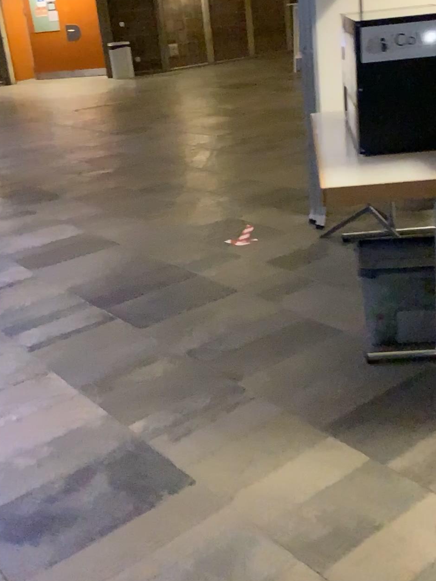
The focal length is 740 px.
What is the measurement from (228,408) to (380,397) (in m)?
0.55

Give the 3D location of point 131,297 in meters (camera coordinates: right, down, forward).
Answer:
(-0.44, 0.03, 3.74)

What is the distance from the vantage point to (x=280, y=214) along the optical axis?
4795mm

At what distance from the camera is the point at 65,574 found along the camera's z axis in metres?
1.98

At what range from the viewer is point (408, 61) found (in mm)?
2774

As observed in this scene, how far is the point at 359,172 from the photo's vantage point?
2.69m

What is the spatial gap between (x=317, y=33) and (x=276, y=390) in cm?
240

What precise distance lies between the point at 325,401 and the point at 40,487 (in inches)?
39.4

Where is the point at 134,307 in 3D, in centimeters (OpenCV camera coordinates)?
(-40, 8, 361)

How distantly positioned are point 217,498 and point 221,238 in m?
2.43

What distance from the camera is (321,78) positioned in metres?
4.19

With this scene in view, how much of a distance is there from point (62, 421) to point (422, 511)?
1.31m

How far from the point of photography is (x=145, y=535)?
2082 millimetres

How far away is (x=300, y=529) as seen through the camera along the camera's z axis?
2.04m

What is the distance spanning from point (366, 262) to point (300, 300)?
21.4 inches

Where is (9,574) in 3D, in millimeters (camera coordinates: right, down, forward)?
(-547, 747, 2009)

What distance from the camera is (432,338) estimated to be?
286 centimetres

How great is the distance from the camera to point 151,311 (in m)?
3.55
